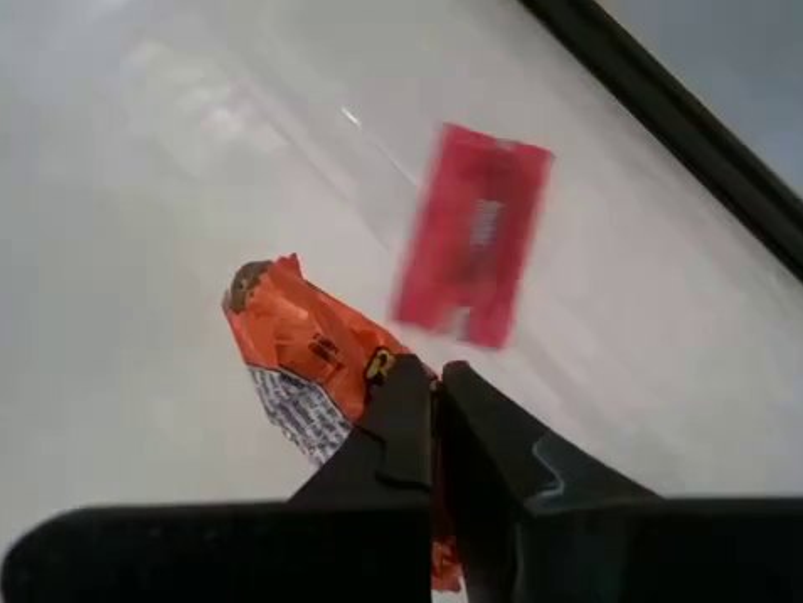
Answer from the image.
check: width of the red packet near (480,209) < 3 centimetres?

nope

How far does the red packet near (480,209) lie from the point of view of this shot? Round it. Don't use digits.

twenty-eight centimetres

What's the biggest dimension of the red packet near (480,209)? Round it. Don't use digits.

eleven centimetres

